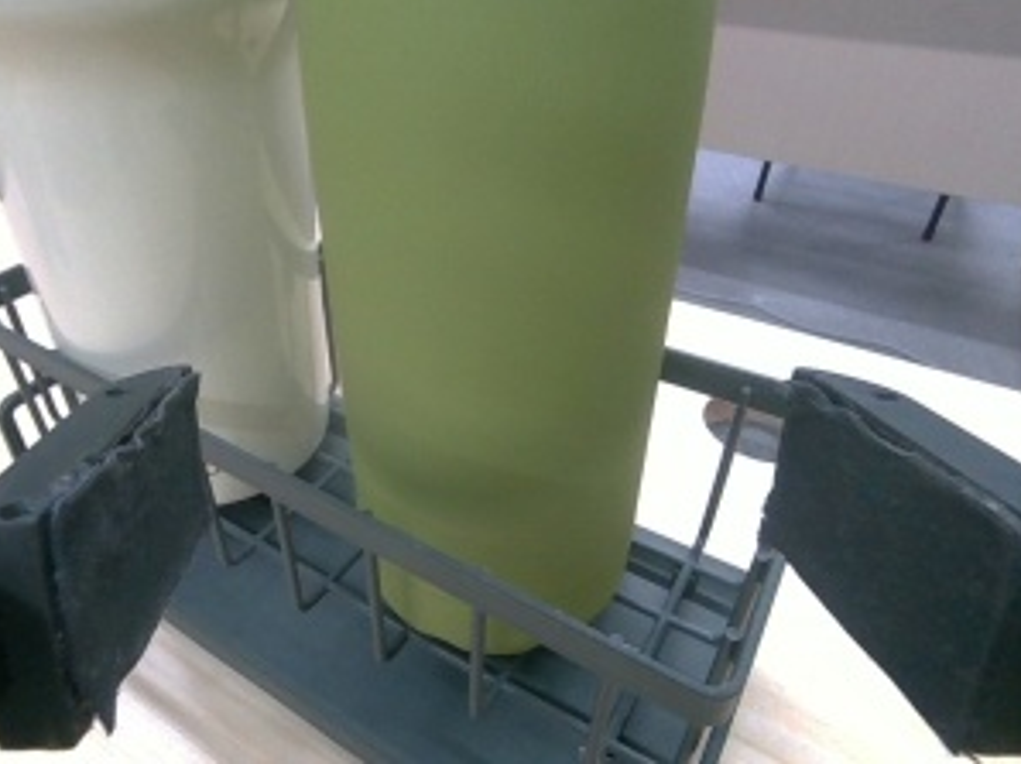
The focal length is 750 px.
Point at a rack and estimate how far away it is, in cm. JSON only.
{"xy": [560, 693], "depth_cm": 20.1}
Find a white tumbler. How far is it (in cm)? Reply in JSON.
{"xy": [111, 42], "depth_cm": 15.0}
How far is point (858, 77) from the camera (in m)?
1.338
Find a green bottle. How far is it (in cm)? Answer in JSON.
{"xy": [505, 56], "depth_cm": 10.2}
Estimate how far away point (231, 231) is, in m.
0.182
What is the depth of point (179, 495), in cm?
9.1
